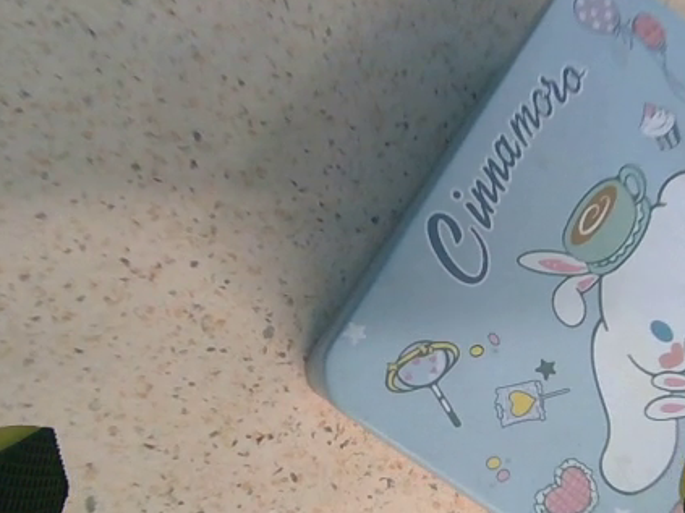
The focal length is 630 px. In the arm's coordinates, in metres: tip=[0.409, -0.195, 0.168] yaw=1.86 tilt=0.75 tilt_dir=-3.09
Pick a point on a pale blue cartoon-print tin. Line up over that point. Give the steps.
Pale blue cartoon-print tin: at (603, 279)
Going straight down, the gripper lands at: (282, 421)
Gap right in the picture ≈ 0.089 m
Gap up in the picture ≈ 0.044 m
Picture right, in the arm's axes = (cos(yaw), sin(yaw)) = (cos(1.86), sin(1.86)) = (-0.285, 0.958)
Picture up, in the arm's axes = (-sin(yaw), cos(yaw)) = (-0.958, -0.285)
Move = gap right · picture right + gap up · picture up = 0.089 · (-0.285, 0.958) + 0.044 · (-0.958, -0.285) = (-0.068, 0.073) m
Goal = tip + move = (0.409, -0.195) + (-0.068, 0.073) = (0.341, -0.122) m
Distance to move = √((-0.068)² + 0.073²) = 0.100 m
Lined up already (within 0.02 m)? 0.100 ≥ 0.02, so no
